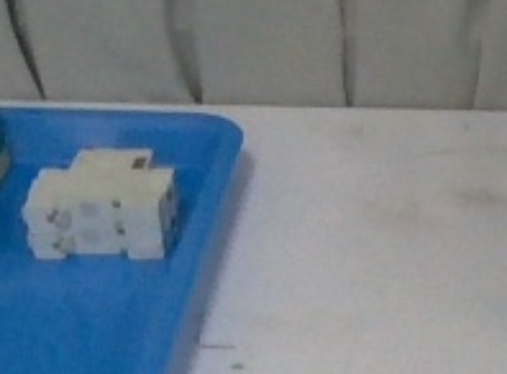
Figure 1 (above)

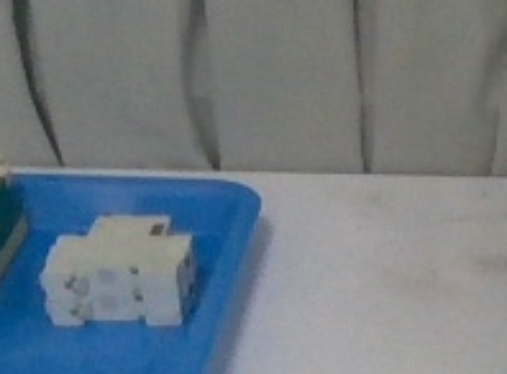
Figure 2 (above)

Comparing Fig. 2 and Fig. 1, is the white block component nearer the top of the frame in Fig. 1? yes
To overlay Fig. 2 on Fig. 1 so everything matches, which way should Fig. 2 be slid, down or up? up
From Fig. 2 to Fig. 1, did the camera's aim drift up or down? down
